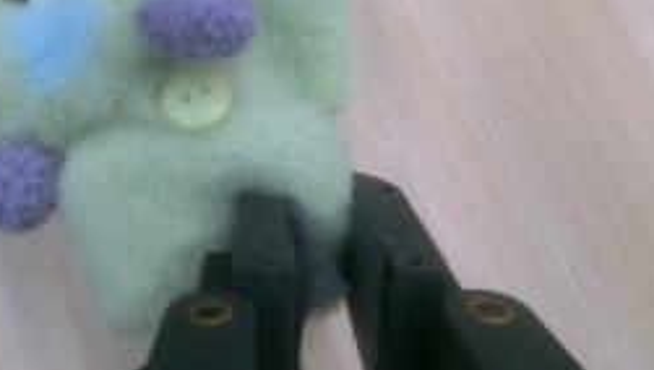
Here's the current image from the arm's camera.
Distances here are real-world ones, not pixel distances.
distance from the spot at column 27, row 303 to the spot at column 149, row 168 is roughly 2.4 inches
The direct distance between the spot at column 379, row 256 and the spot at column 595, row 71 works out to 4.4 inches.
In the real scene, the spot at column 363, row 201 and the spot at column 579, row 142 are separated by 3.5 inches, point to point.
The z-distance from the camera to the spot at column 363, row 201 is 3.6 inches.
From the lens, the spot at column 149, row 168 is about 3.5 inches away.
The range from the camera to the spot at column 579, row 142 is 6.1 inches.
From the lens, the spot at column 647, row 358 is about 5.6 inches away.
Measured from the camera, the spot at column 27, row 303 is 4.9 inches away.
